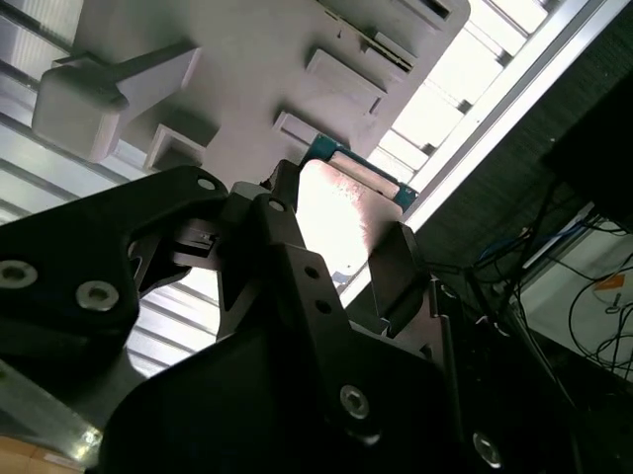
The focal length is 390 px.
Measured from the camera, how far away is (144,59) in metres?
0.200

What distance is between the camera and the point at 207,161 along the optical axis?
1.010 feet

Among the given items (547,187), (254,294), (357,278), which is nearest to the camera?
(254,294)

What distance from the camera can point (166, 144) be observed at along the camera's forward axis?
27.8 cm

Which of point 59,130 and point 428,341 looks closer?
point 428,341

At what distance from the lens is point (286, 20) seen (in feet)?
0.834

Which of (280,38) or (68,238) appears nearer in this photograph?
(68,238)

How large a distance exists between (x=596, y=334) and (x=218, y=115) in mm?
1583

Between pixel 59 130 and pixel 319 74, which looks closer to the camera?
pixel 59 130

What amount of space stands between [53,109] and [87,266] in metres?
0.113

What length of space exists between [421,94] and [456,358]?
239mm

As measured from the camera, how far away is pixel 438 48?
10.28 inches

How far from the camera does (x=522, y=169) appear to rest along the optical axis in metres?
1.188

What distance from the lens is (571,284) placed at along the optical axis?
1.243m

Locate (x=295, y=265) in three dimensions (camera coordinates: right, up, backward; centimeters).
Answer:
(-0.4, -0.7, -8.8)

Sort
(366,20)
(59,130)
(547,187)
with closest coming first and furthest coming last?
1. (59,130)
2. (366,20)
3. (547,187)

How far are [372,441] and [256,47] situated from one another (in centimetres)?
26.2

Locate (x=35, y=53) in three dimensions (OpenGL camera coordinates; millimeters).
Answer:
(-197, 127, -273)

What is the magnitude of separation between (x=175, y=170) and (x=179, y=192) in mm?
11

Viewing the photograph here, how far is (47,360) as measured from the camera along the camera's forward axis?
6.1 cm

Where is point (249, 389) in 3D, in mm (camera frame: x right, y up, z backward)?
(-11, -27, -67)

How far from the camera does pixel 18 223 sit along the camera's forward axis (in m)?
0.071

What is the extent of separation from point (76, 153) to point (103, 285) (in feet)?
0.387
